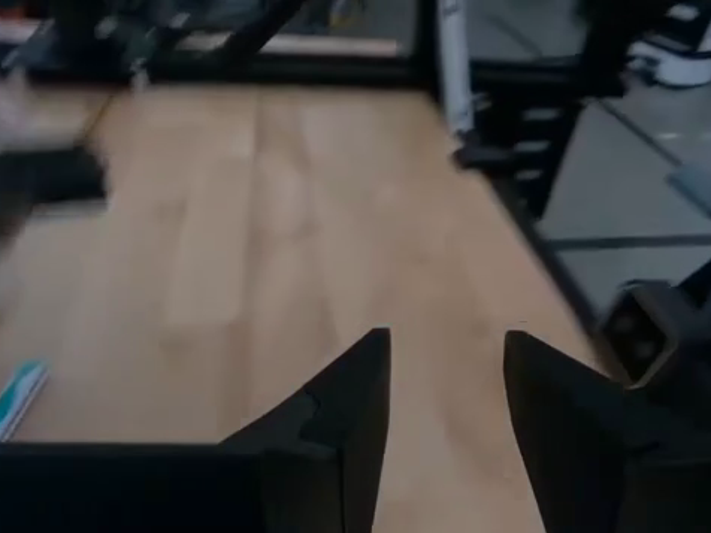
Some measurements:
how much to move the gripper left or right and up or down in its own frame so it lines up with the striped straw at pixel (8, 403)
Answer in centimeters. It's 19 centimetres left and 7 centimetres down in the gripper's frame.
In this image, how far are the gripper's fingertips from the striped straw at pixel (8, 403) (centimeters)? 22 centimetres in a straight line.
